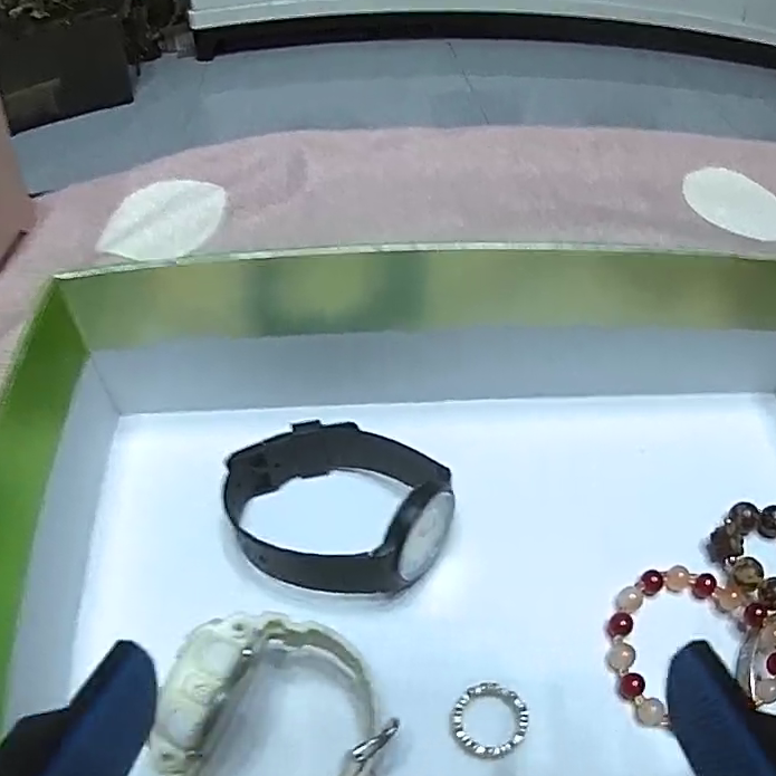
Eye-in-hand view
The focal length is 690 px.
[request] Tell me how wide the black watch at <318, 447> is. Answer in a sentence.
[reply] In reality, the black watch at <318, 447> is 73 mm wide.
[request] Quick check: how far is the cream watch at <219, 658> from the black watch at <318, 447>? Answer in a sentence.
[reply] In the real scene, the cream watch at <219, 658> and the black watch at <318, 447> are separated by 88 mm, point to point.
[request] Tell me how far into the scene the cream watch at <219, 658> sits, measured from the camera. Answer in a sentence.
[reply] The depth at the cream watch at <219, 658> is 159 mm.
